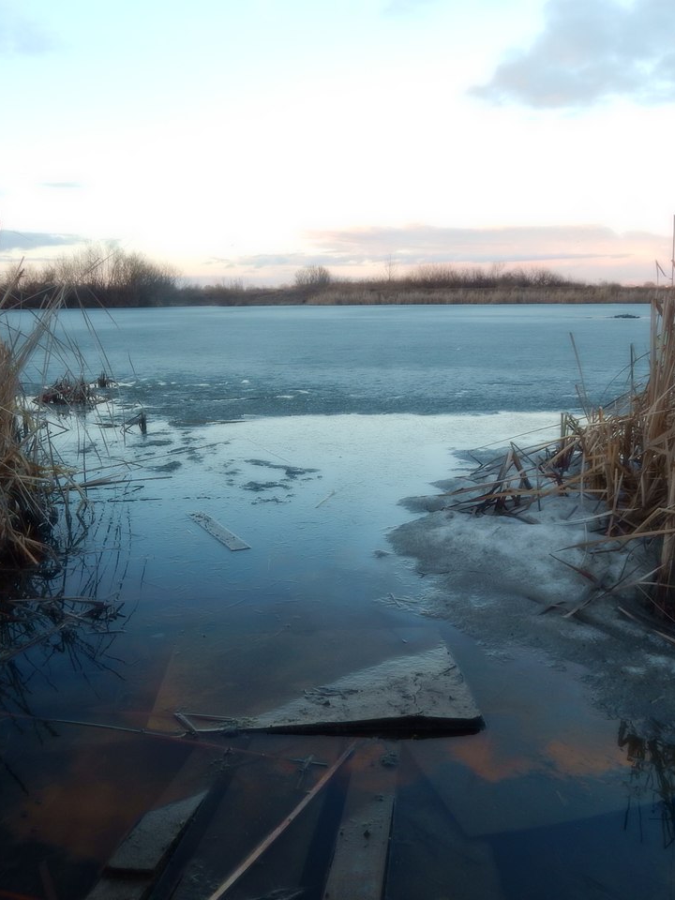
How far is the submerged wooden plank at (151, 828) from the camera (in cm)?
168.2
